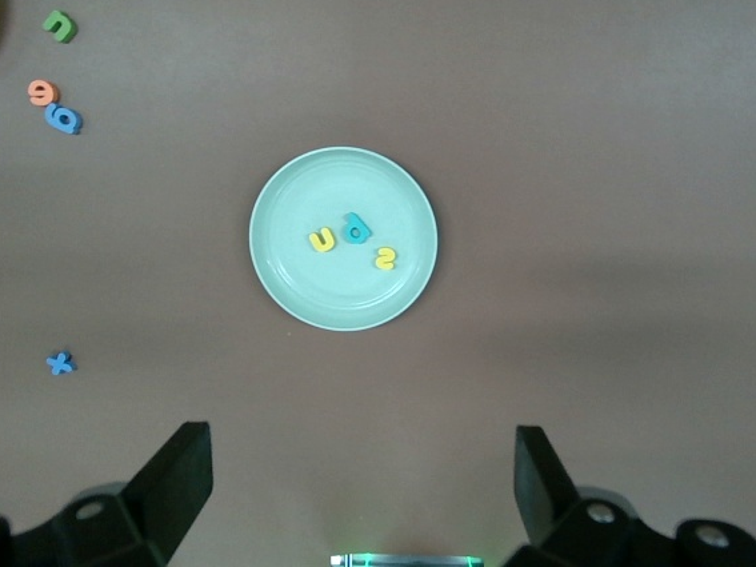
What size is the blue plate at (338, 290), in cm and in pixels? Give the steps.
True size ~ 19.8 cm
Edge pixels: (250, 238), (436, 238)
Size in the image = 436 - 250 = 186 px
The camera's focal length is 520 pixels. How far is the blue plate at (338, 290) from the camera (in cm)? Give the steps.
Distance = focal length * true size / size in the image = 520 * 19.8 / 186 = 55.4 cm
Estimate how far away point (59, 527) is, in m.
0.101
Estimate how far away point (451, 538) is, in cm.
65.2
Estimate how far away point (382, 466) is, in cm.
63.0
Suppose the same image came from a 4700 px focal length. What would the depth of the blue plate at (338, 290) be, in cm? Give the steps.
Distance = focal length * true size / size in the image = 4700 * 19.8 / 186 = 500.3 cm
